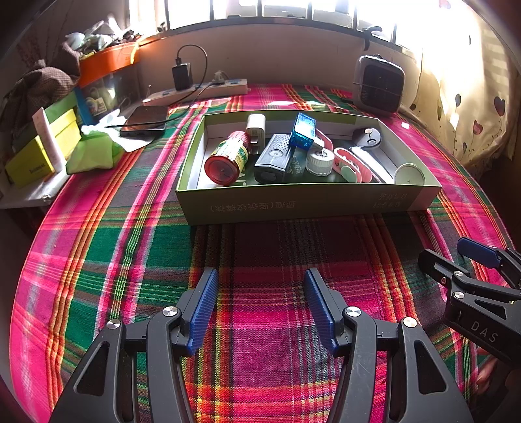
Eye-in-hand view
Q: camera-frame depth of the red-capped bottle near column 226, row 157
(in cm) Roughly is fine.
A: 16 centimeters
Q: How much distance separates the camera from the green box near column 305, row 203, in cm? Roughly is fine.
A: 14 centimeters
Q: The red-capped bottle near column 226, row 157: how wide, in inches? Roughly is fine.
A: 1 inch
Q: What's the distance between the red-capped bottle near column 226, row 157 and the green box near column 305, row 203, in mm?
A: 73 millimeters
